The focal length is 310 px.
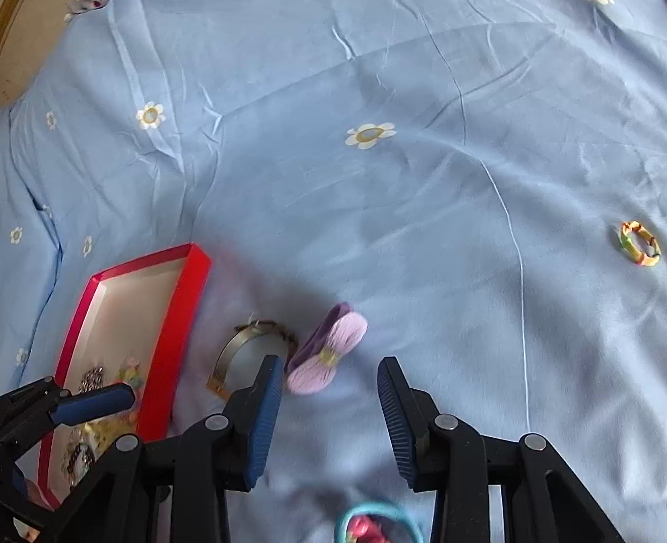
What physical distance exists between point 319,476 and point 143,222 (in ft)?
1.435

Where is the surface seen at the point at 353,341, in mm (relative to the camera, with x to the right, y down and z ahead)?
(9, 32, 142)

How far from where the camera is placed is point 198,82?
334 millimetres

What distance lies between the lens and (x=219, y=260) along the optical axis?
10.04 inches

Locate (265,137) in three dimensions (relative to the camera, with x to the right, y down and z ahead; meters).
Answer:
(-0.077, -0.153, 0.326)

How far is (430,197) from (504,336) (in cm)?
9.8

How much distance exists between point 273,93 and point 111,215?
1.218 feet

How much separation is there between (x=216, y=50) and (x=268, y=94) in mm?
110

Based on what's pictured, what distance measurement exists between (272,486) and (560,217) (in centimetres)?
21.4

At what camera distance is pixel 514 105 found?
0.646 feet

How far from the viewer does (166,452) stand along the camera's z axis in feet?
0.212

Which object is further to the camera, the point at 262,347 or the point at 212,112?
the point at 212,112

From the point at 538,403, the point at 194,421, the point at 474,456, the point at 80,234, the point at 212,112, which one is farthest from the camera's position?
the point at 80,234

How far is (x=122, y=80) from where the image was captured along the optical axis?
12.75 inches

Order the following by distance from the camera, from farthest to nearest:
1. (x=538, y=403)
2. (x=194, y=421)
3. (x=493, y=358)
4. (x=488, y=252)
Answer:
(x=194, y=421) > (x=488, y=252) > (x=493, y=358) > (x=538, y=403)

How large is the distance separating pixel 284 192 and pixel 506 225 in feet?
0.582

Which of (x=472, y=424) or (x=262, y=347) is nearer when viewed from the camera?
(x=472, y=424)

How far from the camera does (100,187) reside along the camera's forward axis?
1.431 ft

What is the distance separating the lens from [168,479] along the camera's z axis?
0.194 ft

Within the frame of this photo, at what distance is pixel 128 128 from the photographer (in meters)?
0.360

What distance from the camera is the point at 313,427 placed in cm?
14.2

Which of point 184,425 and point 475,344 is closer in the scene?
point 475,344

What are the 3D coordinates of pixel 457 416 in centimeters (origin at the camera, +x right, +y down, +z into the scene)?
(5.3, 6.0, 11.3)
